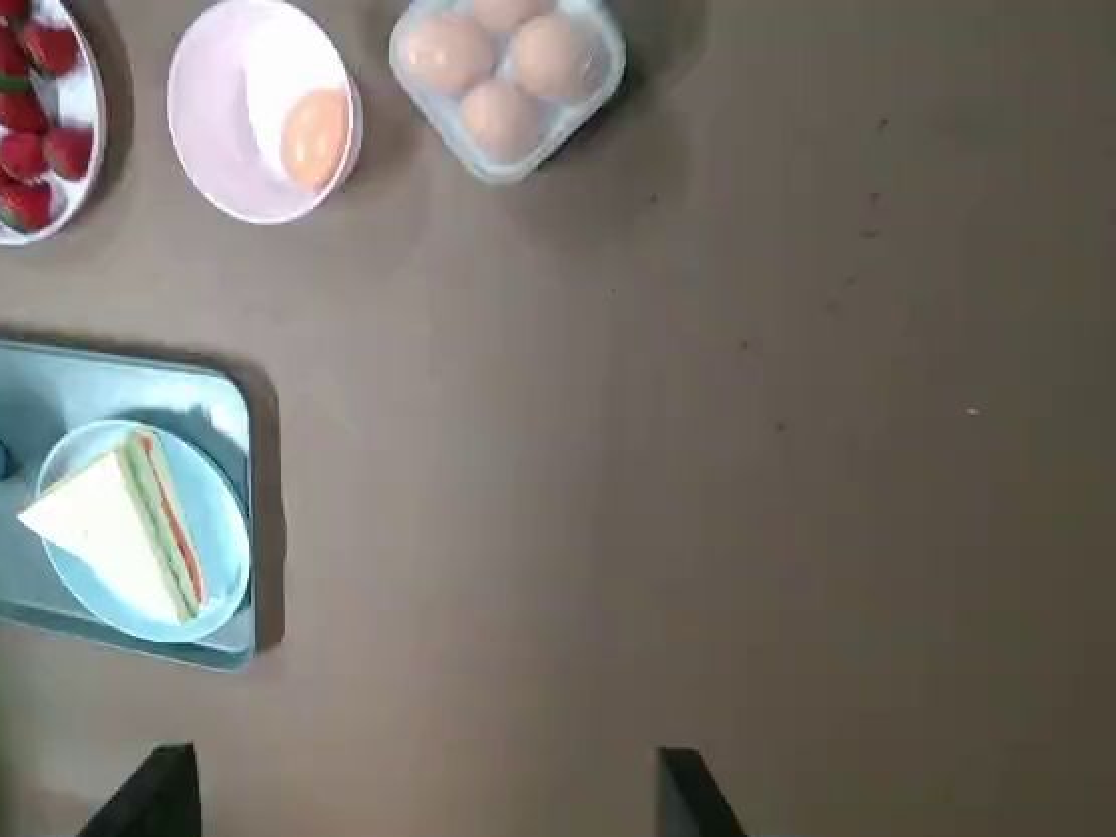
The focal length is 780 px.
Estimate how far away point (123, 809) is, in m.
0.116
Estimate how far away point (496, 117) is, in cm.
40.6
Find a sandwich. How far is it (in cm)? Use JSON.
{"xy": [115, 512], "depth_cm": 54.0}
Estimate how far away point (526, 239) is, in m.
0.474
